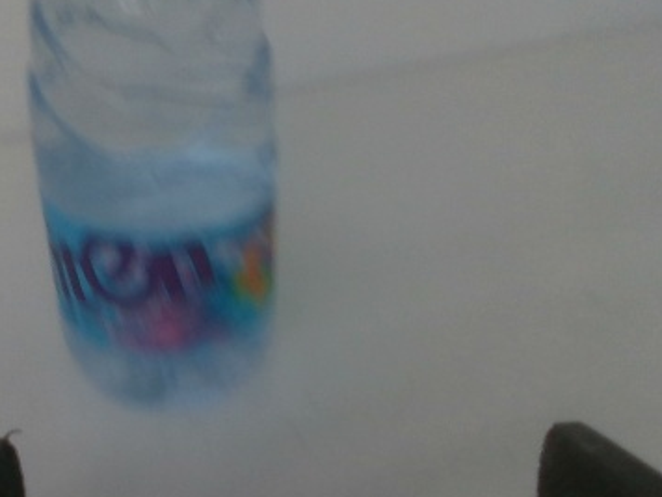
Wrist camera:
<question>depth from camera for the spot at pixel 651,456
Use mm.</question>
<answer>257</answer>
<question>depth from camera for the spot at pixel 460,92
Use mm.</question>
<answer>502</answer>
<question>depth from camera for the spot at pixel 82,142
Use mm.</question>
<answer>203</answer>
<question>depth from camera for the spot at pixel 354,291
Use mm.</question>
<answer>318</answer>
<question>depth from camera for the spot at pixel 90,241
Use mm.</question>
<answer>212</answer>
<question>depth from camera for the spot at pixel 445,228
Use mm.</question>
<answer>365</answer>
